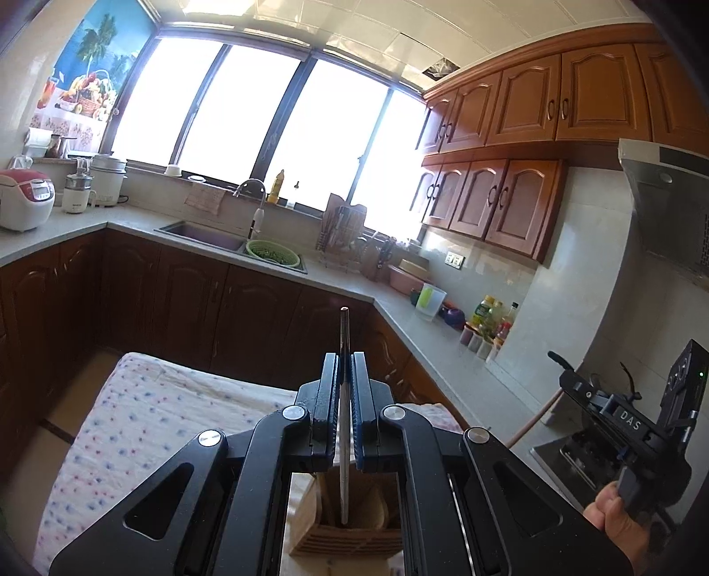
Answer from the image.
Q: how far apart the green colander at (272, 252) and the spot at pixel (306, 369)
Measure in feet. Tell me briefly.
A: roughly 2.1 feet
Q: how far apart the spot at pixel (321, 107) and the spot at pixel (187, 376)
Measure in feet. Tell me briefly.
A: roughly 6.2 feet
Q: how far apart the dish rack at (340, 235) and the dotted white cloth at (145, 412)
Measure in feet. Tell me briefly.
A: roughly 4.5 feet
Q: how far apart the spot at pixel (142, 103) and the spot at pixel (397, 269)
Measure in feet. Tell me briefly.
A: roughly 7.5 feet
